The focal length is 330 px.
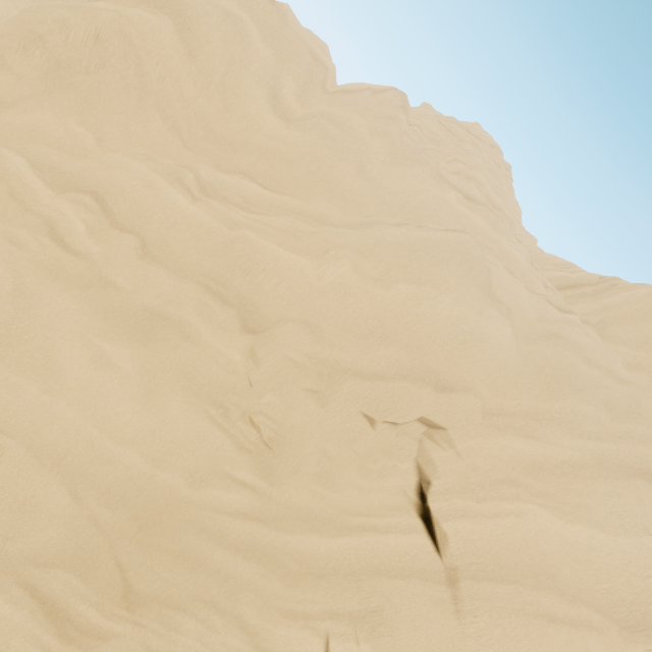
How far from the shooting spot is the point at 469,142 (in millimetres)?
17656

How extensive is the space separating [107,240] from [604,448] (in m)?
10.9

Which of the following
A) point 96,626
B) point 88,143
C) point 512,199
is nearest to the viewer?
point 96,626

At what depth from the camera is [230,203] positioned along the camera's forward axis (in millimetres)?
7676

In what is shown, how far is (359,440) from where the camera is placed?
766 centimetres

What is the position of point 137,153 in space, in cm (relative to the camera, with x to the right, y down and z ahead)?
(-420, -384, 725)

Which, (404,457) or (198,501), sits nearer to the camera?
(198,501)

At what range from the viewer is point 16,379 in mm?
5555

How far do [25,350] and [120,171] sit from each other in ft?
12.9

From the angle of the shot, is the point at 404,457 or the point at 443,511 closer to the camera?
the point at 443,511

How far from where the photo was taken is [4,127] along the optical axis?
706cm

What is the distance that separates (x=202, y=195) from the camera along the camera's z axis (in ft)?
24.6

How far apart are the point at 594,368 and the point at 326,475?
6.64 meters

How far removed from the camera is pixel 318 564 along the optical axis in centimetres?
705

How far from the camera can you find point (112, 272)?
6594 millimetres

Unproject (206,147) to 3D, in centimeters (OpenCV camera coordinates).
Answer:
(-307, -458, 836)

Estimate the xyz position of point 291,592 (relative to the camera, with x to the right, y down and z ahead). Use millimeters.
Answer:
(-724, 5653, 6918)

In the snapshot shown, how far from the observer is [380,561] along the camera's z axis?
21.7ft

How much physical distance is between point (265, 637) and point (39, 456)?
5.67 metres

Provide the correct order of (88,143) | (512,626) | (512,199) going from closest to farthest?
(512,626) → (88,143) → (512,199)

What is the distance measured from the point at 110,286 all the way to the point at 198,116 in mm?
4865

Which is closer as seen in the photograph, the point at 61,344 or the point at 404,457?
the point at 61,344

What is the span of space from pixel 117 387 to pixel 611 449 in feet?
32.2
